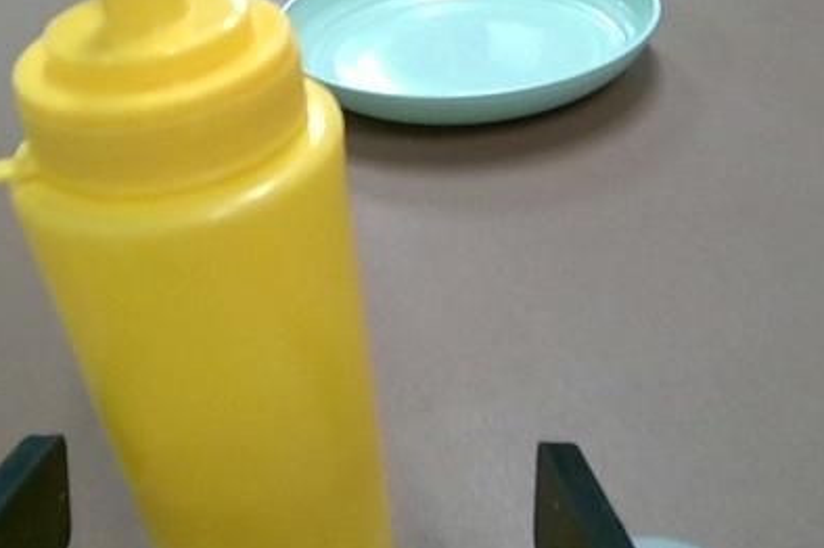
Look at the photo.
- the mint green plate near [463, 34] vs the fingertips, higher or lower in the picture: Higher.
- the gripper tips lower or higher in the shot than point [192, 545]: Higher.
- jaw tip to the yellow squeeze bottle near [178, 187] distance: 9.0 cm.
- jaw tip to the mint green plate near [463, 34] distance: 31.2 cm.
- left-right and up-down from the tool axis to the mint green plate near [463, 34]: Right by 6.8 cm / up by 9.8 cm.
